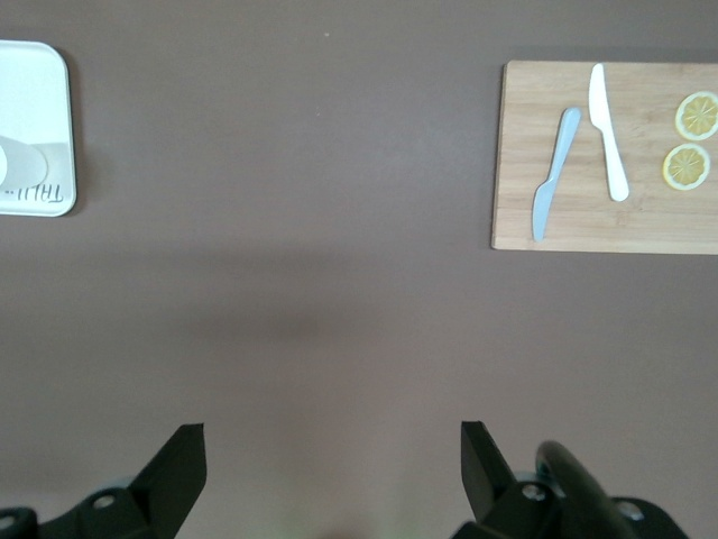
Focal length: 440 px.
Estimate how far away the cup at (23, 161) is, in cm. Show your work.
Actual size ≈ 5.7 cm
Edge pixels: (23, 143), (23, 188)
Apparent size = 188 - 143 = 45 px
Depth = focal length · actual size / apparent size = 440 · 5.7 / 45 = 55.7 cm
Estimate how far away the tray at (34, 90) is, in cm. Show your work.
Actual size ≈ 22.3 cm
Edge pixels: (38, 42), (38, 216)
Apparent size = 216 - 42 = 174 px
Depth = focal length · actual size / apparent size = 440 · 22.3 / 174 = 56.4 cm
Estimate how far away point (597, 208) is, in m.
0.57
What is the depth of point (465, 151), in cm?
57.5
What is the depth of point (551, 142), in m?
0.56
